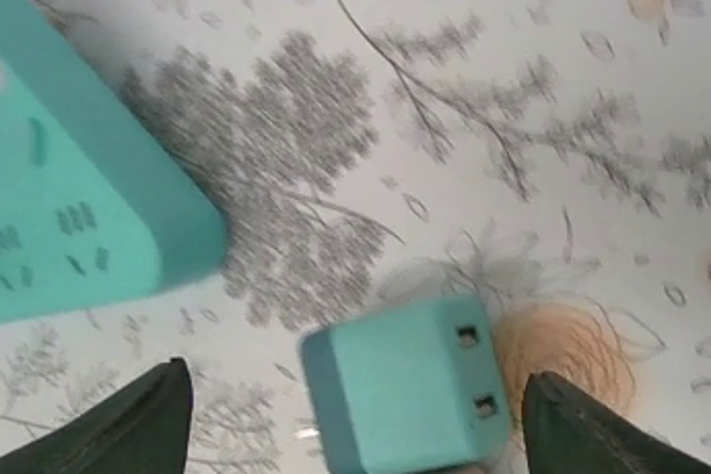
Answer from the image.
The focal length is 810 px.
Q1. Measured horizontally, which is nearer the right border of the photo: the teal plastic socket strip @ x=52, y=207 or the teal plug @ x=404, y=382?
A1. The teal plug

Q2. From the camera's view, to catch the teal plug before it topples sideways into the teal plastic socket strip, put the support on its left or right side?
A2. Left

